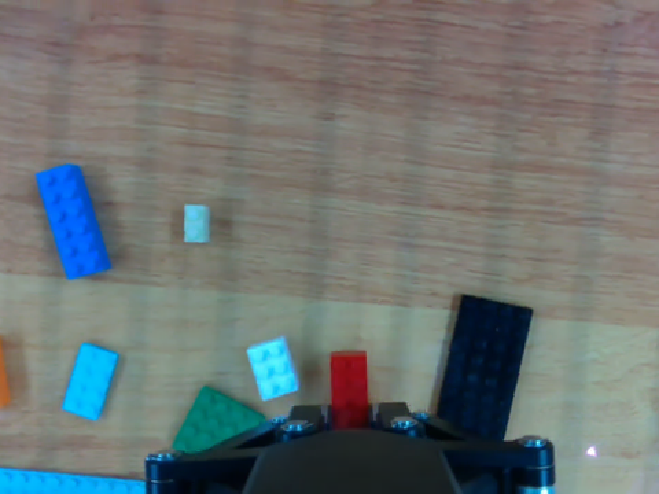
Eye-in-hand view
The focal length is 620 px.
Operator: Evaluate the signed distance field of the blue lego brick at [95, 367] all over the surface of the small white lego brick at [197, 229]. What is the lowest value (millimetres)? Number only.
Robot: 62
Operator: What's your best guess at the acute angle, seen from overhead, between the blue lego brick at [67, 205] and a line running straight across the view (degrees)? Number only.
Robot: 74
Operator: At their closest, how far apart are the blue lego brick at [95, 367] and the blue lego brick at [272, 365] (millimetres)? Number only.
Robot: 60
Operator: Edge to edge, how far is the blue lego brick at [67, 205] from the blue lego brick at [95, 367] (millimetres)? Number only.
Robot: 32
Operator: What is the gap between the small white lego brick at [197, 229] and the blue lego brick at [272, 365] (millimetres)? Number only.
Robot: 50
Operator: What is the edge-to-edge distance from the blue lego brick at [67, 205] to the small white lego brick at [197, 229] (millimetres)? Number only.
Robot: 35
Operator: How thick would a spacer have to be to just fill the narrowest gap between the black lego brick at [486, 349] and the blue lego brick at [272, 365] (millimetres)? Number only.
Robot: 63
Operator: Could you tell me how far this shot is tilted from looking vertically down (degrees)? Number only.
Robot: 5
